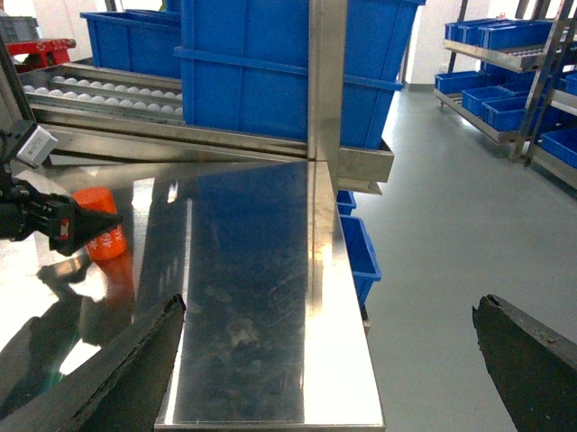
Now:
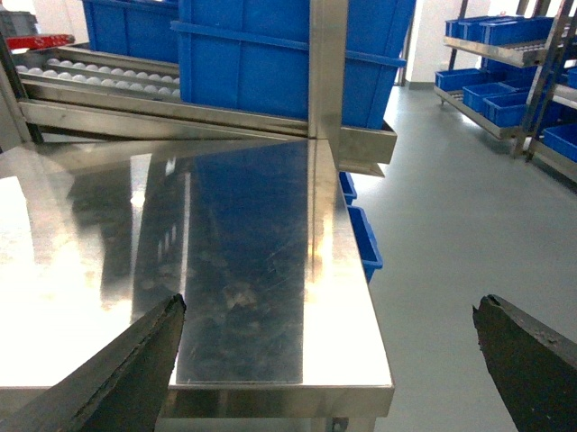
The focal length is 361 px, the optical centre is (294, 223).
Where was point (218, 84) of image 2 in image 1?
[220, 106]
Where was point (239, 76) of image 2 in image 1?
[240, 98]
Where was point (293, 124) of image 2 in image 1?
[293, 145]
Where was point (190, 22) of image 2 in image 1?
[193, 48]
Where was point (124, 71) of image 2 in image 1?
[128, 87]
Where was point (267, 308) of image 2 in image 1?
[269, 346]
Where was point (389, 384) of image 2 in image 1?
[380, 423]
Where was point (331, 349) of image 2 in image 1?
[328, 388]
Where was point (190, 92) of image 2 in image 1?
[193, 113]
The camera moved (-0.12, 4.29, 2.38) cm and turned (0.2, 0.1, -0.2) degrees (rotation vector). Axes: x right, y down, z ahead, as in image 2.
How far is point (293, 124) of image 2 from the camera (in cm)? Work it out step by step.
Match in image 1: (293, 145)
Lens distortion: small
Without the rotation = (293, 145) rotated by (-0.2, -0.1, 0.2) degrees = (293, 146)
Parallax in y = 146 - 124 = 22 px
Pixels from centre = 146 - 223 = -77 px
Depth = (focal length · move down - pixels from centre · move ahead) / parallax = (361 · 4.29 - (-77) · 2.38) / 22 = (1548.69 - (-183.26)) / 22 = 1731.95 / 22 = 78.7 cm
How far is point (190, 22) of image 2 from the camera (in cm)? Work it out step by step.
Match in image 1: (193, 48)
Lens distortion: small
Without the rotation = (193, 48) rotated by (-0.2, -0.1, 0.2) degrees = (193, 49)
Parallax in y = 49 - 22 = 27 px
Pixels from centre = 49 - 223 = -174 px
Depth = (focal length · move down - pixels from centre · move ahead) / parallax = (361 · 4.29 - (-174) · 2.38) / 27 = (1548.69 - (-414.12)) / 27 = 1962.81 / 27 = 72.7 cm
